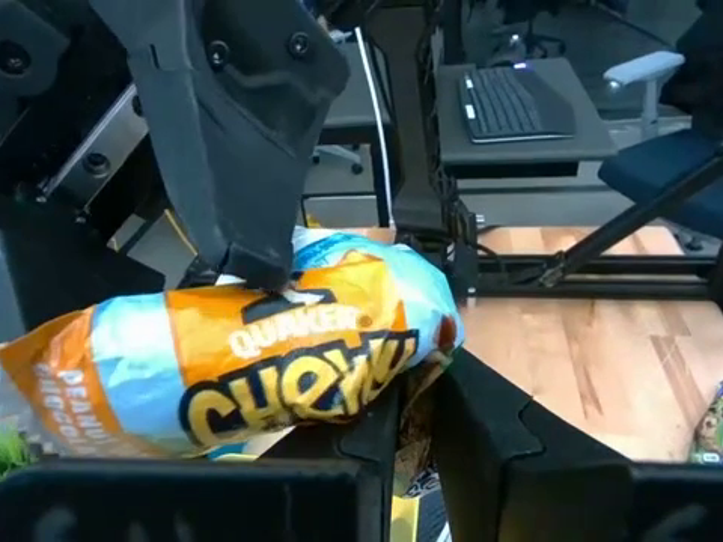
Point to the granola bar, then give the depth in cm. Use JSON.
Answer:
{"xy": [315, 369], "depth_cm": 6.9}

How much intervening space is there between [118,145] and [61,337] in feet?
0.241

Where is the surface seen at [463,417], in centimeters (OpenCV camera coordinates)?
(1.5, 2.1, 7.1)

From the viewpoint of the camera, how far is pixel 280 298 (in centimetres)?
7.6

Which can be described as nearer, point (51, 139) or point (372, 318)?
point (372, 318)

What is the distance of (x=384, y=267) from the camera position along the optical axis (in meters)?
0.081

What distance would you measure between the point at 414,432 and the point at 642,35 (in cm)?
413.1

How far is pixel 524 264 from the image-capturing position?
689 millimetres

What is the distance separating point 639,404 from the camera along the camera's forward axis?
0.510 m

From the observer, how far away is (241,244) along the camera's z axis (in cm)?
7.6

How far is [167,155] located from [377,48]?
42.1cm

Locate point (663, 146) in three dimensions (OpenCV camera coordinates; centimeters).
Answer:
(98.4, -40.5, 160.9)

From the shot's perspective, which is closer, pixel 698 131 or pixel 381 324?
pixel 381 324

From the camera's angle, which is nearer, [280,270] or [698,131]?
[280,270]

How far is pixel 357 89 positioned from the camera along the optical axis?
1003mm

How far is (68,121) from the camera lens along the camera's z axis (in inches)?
4.86

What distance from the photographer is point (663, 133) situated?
1.797 metres
